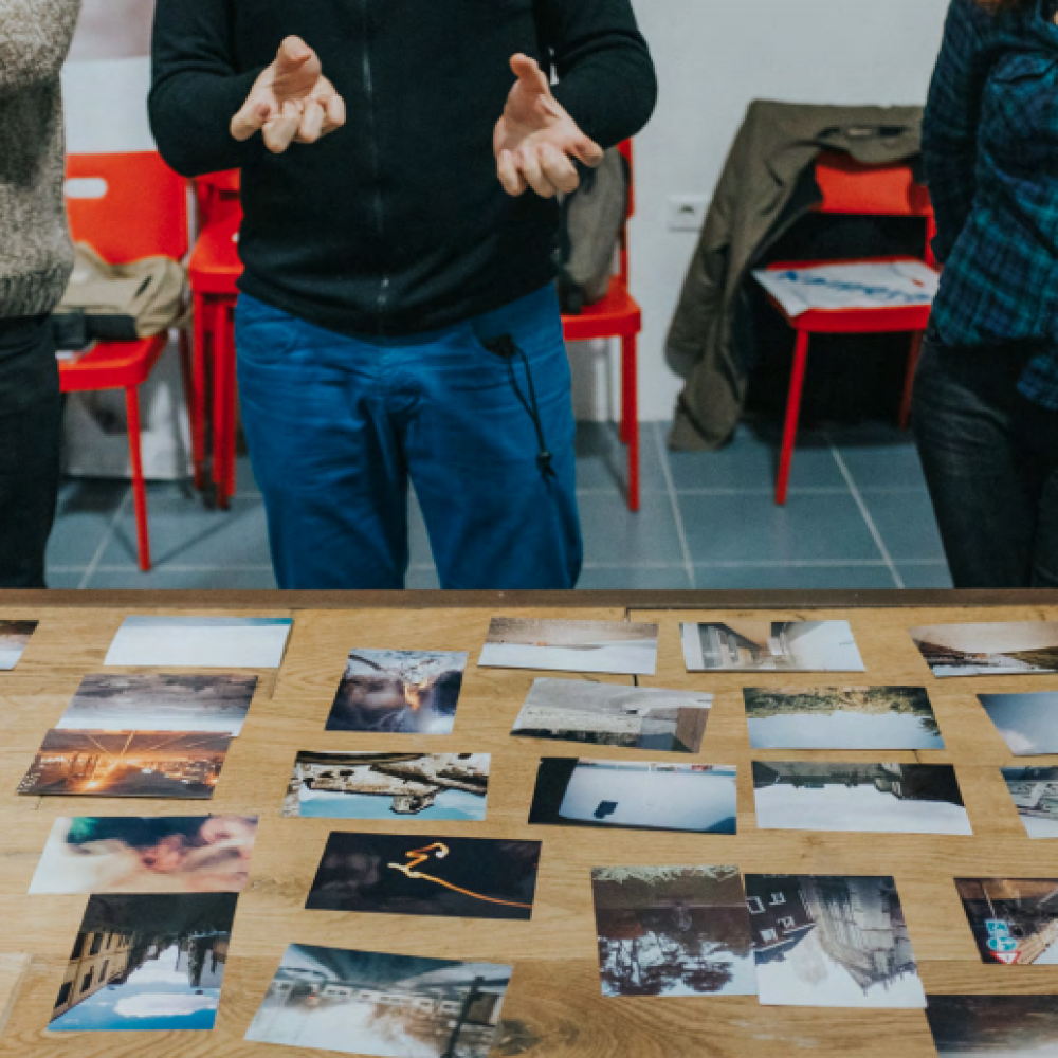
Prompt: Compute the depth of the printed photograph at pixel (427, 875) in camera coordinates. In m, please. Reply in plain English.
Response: The distance between the lens and the printed photograph at pixel (427, 875) is 1.36 metres.

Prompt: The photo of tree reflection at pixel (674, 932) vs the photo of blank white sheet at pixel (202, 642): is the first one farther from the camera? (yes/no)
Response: No

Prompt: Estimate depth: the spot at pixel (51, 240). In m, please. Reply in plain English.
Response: Looking through the camera, the spot at pixel (51, 240) is about 1.86 metres away.

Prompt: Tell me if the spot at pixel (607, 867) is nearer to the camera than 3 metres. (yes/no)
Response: Yes

